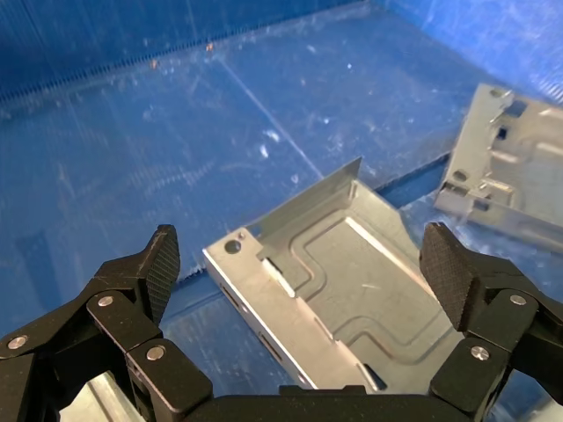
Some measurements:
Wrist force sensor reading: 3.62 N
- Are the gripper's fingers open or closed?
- The gripper's fingers are open.
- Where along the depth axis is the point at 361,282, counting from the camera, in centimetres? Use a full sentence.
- From the viewpoint of this photo, the point at 361,282 is 19.4cm away.
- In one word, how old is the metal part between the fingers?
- Unknown
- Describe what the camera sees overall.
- A black gripper with two fingers is held over a blue container with scuffed surfaces. Stamped silver metal parts lie inside it, one between the fingers and another off to the right. Part of something pale and metallic also shows at the lower left.
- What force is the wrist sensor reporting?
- 3.62 N
